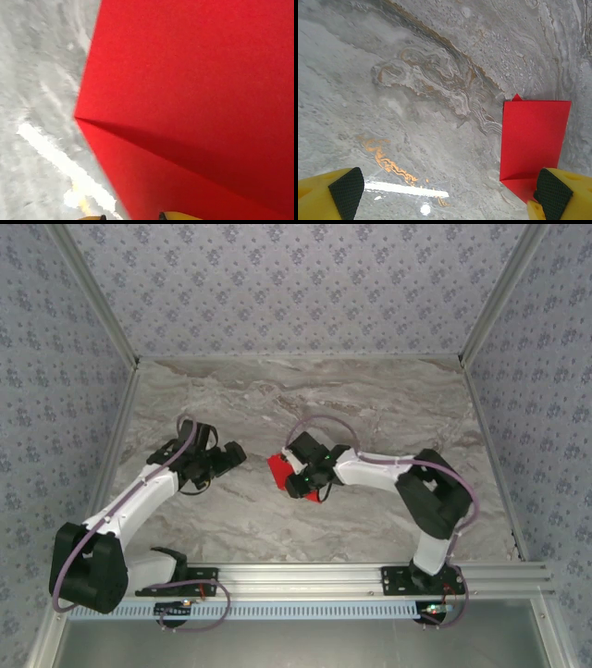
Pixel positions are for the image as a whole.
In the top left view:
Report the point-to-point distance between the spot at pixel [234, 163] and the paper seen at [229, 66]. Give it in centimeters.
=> 3.1 cm.
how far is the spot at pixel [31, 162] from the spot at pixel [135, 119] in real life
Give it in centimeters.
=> 5.1 cm.
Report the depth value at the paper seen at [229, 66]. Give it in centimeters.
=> 9.9 cm.
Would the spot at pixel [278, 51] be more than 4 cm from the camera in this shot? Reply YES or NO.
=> YES.
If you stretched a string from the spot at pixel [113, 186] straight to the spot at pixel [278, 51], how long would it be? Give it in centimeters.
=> 7.3 cm.
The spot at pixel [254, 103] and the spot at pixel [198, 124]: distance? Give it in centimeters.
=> 1.9 cm.
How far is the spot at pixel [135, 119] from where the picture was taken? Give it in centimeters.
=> 10.6 cm.
